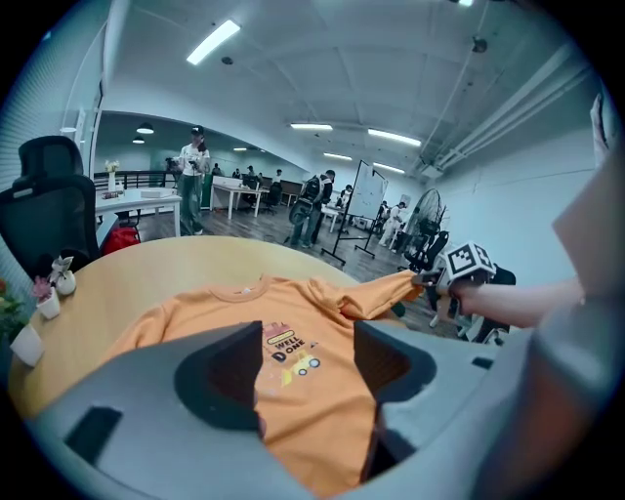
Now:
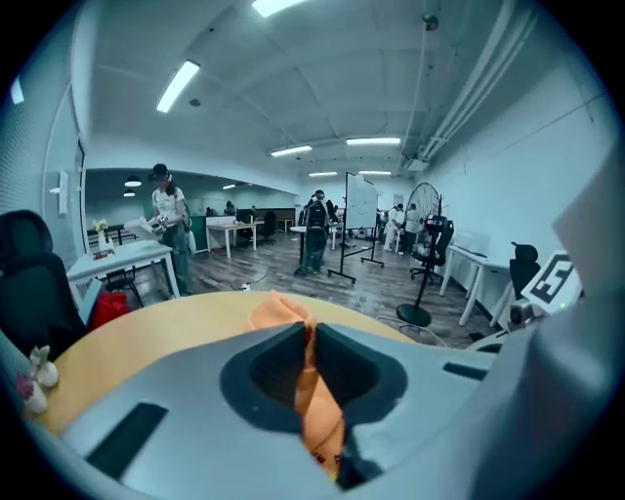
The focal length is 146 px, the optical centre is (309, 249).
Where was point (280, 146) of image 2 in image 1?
[302, 120]
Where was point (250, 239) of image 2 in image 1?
[252, 206]
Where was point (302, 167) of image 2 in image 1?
[318, 145]
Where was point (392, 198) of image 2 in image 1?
[399, 197]
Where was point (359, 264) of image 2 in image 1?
[352, 250]
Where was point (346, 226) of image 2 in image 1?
[348, 211]
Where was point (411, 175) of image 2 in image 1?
[423, 180]
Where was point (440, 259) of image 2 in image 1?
[428, 264]
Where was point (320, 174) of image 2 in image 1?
[335, 156]
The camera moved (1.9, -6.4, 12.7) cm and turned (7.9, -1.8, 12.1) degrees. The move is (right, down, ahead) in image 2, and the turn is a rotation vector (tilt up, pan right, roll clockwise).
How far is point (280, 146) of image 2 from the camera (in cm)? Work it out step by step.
Match in image 1: (302, 120)
Lens distortion: too large to triangulate
Depth ≈ 445.3 cm
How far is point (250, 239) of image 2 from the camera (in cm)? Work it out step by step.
Match in image 1: (252, 206)
Lens distortion: small
Corrected for the turn = (252, 206) rotated by (-7.9, 1.8, -12.1) degrees = (253, 239)
Disparity in x = 253 - 250 = 3 px, too small to triangulate
Depth ≈ 439.5 cm
